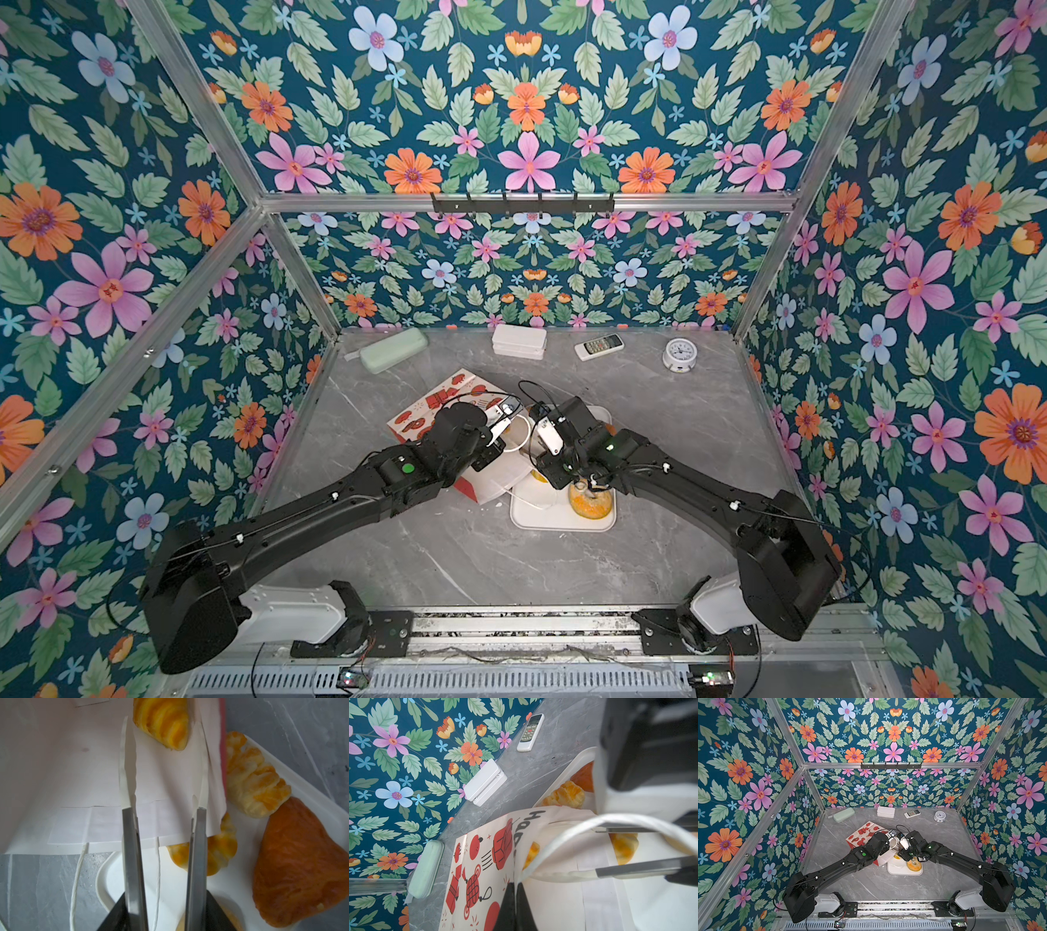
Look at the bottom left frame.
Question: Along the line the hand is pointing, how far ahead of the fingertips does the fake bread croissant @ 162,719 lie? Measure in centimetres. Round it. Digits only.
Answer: 14

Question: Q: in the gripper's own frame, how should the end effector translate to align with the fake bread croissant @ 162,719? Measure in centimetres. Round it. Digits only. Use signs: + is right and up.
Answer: [+0, +11]

